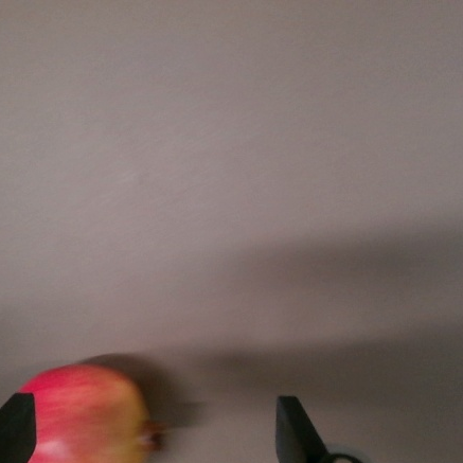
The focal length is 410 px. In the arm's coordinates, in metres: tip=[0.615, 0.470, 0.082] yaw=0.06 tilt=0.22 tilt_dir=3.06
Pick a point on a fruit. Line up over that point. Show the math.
Fruit: at (81, 435)
Going straight down, the gripper lands at: (197, 342)
Error right in the picture ≈ -0.044 m
Error up in the picture ≈ -0.027 m
Picture right, in the arm's axes = (cos(yaw), sin(yaw)) = (cos(0.06), sin(0.06)) = (0.998, 0.060)
Picture up, in the arm's axes = (-sin(yaw), cos(yaw)) = (-0.060, 0.998)
Move = error right × picture right + error up × picture up = -0.044 × (0.998, 0.060) + (-0.027) × (-0.060, 0.998) = (-0.042, -0.030) m
New position = tip + move = (0.615, 0.470) + (-0.042, -0.030) = (0.573, 0.440) m
Length of the move = √((-0.042)² + (-0.030)²) = 0.052 m
Lined up before the move (within 0.02 m)? 0.052 ≥ 0.02, so no
